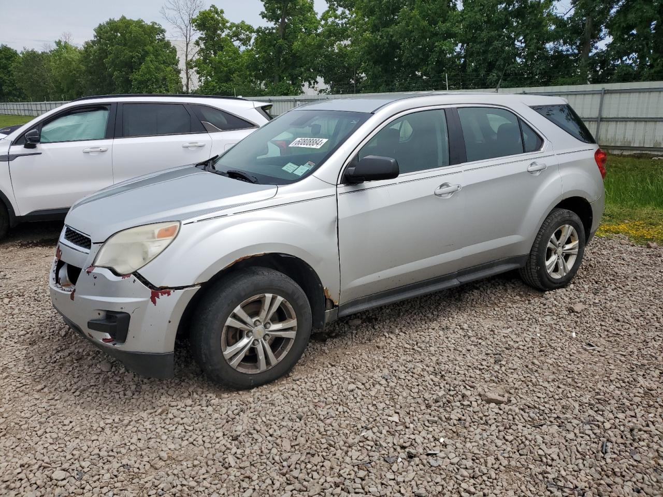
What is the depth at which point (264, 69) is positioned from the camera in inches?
1750

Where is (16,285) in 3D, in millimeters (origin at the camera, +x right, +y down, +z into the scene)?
(-3049, 358, 5262)

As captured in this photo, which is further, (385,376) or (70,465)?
(385,376)

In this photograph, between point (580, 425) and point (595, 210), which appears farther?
point (595, 210)

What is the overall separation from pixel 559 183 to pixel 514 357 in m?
1.74

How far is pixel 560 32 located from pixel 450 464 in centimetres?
2802

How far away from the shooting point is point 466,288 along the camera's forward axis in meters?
5.17

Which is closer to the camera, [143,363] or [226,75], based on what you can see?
[143,363]

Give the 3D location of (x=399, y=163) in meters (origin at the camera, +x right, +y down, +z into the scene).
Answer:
(0.49, -0.61, 3.91)

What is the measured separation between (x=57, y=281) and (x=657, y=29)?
26496 millimetres

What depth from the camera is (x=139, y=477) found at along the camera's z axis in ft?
8.84

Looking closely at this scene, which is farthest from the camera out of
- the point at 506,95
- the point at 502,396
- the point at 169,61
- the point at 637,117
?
the point at 169,61

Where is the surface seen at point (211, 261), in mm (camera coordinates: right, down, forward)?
(-681, 72, 3076)

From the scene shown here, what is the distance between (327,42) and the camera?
41.3m

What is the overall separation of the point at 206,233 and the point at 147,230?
33 cm

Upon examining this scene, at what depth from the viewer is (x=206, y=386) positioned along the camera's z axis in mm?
3471

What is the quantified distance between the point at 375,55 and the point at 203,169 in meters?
32.3

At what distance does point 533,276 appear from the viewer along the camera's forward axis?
4.84 m

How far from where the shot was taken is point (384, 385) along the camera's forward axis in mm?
3516

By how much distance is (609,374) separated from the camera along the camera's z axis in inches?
143

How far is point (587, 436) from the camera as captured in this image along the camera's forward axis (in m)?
2.97

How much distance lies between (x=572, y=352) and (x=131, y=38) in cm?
7216

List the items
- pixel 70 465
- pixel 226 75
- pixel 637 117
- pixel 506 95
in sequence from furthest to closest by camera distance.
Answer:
pixel 226 75
pixel 637 117
pixel 506 95
pixel 70 465
